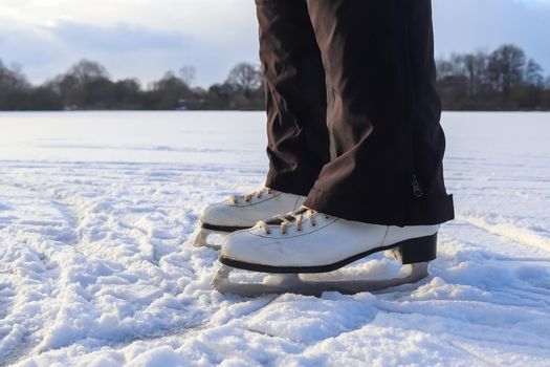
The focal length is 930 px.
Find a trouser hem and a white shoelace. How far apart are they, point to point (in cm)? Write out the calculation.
Trouser hem: at (382, 209), depth ≈ 114.2 cm
White shoelace: at (290, 220), depth ≈ 119.6 cm
Offset across the image ≈ 11.3 cm
Depth offset = 119.6 - 114.2 = 5.4 cm
Straight-line distance = sqrt(offset across the image^2 + depth offset^2) = sqrt(11.3^2 + 5.4^2) = 12.5 cm
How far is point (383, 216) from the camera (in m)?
1.144
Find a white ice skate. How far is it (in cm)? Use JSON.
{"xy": [320, 253], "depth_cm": 116.2}
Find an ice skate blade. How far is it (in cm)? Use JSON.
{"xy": [310, 285], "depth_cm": 118.1}
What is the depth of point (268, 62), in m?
1.417
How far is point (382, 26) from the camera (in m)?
1.121
